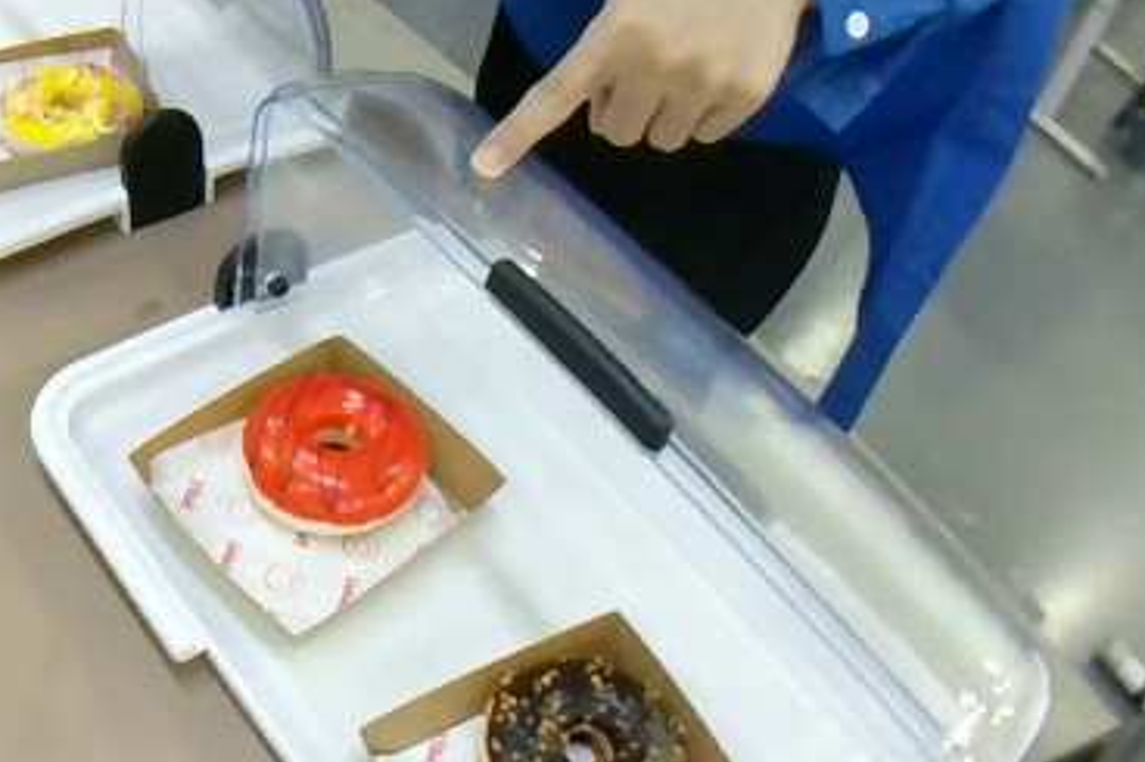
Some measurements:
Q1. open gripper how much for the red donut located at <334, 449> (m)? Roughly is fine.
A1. In reality, the red donut located at <334, 449> is 0.09m wide.

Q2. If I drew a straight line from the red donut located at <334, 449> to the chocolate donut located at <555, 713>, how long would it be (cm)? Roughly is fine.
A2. As the crow flies, the red donut located at <334, 449> to the chocolate donut located at <555, 713> is 17cm.

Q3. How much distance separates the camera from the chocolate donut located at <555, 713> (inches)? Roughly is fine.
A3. Along the camera's viewing axis, the chocolate donut located at <555, 713> is 19in out.

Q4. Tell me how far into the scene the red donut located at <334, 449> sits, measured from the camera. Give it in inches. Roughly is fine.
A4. Measured from the camera, the red donut located at <334, 449> is 22in away.

